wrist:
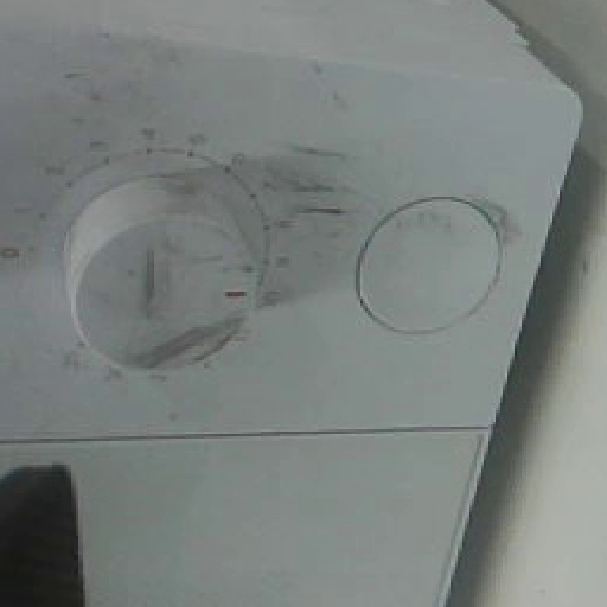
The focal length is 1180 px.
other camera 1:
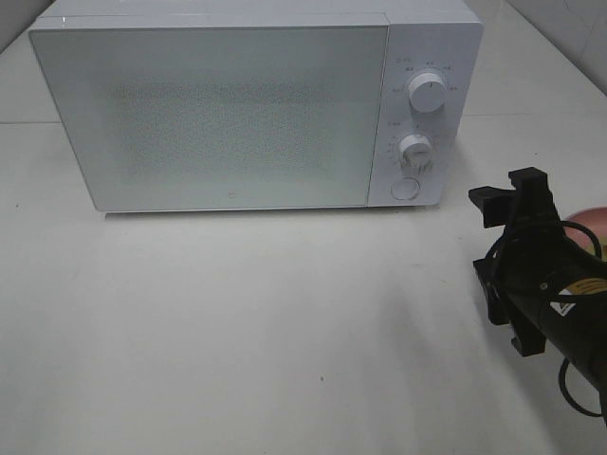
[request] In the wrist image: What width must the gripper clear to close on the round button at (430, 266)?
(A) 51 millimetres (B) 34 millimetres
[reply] (B) 34 millimetres
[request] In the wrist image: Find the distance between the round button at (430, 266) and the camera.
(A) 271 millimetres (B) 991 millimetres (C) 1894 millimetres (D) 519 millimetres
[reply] (A) 271 millimetres
